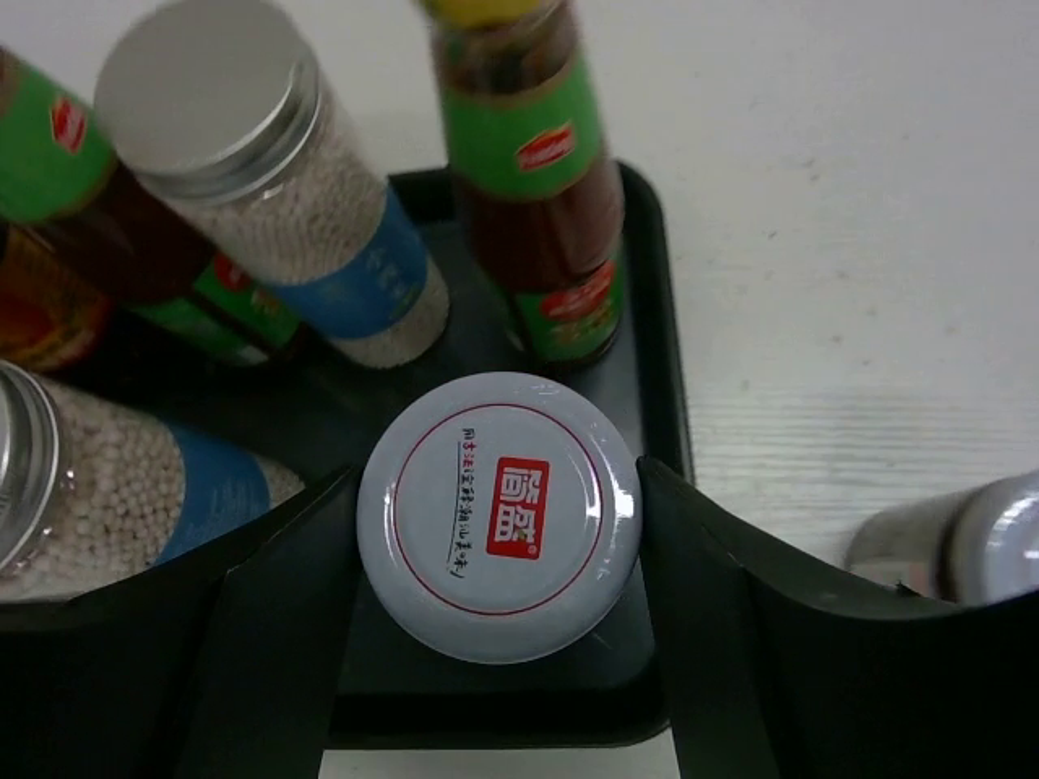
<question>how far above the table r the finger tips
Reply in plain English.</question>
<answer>The drop is 12.1 centimetres.</answer>
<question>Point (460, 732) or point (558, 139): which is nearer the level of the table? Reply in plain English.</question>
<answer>Point (460, 732) is lower.</answer>
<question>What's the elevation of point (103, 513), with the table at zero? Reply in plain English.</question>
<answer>Its height is 11.9 centimetres.</answer>
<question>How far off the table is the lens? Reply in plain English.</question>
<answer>It's 26.8 centimetres up.</answer>
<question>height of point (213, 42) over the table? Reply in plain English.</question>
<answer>It's 15.0 centimetres up.</answer>
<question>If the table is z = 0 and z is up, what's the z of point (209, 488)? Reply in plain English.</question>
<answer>It's 7.7 centimetres up.</answer>
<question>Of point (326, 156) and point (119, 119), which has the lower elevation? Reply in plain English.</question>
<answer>Point (326, 156) is lower.</answer>
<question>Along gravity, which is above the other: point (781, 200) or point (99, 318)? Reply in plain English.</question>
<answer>It's point (99, 318).</answer>
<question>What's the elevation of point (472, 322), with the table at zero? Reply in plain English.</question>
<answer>Its height is 0.0 centimetres.</answer>
